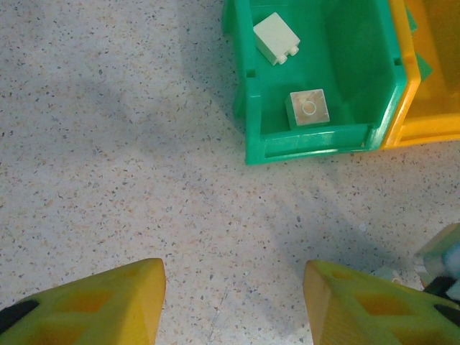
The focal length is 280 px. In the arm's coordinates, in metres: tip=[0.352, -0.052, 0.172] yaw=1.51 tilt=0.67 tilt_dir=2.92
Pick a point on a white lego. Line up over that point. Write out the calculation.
White lego: pixel (277, 41)
Where the gripper would land: (212, 244)
Offset right in the image ≈ 0.058 m
Offset up in the image ≈ 0.192 m
Image right, in the arm's axes = (cos(yaw), sin(yaw)) = (cos(1.51), sin(1.51)) = (0.061, 0.998)
Image up, in the arm's axes = (-sin(yaw), cos(yaw)) = (-0.998, 0.061)
Move = offset right × image right + offset up × image up = 0.058 × (0.061, 0.998) + 0.192 × (-0.998, 0.061) = (-0.188, 0.070) m
Target = tip + move = (0.352, -0.052) + (-0.188, 0.070) = (0.164, 0.018) m
Length of the move = √((-0.188)² + 0.070²) = 0.201 m
Lined up before the move (within 0.02 m)? 0.201 ≥ 0.02, so no
